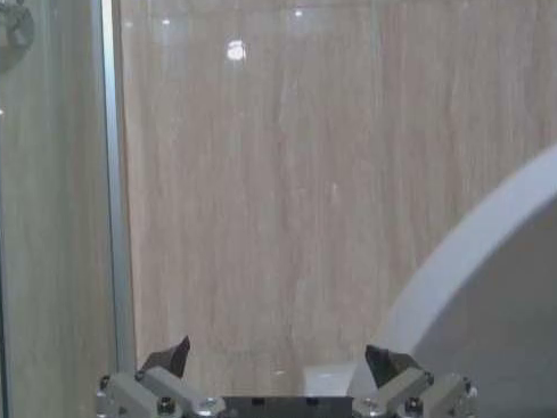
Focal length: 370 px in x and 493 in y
the surface at <161, 272> depth (from camera):
852mm.
depth reading for the surface at <373, 309>:
869mm.
depth of the surface at <210, 335>:
848mm.
the surface at <373, 309> ↔ the surface at <161, 272> distance:
500mm.
the surface at <107, 191> camera distance:
825mm.
the surface at <289, 150> observed depth:
872mm.
